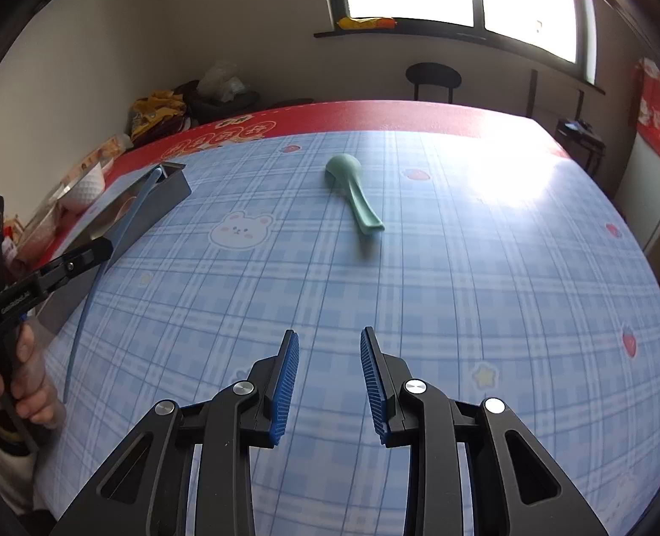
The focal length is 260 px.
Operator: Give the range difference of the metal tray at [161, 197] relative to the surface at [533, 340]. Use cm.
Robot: 13.8 centimeters.
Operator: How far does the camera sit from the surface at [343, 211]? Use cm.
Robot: 22.6 centimeters.
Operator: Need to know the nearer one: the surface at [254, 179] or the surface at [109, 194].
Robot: The surface at [254, 179].
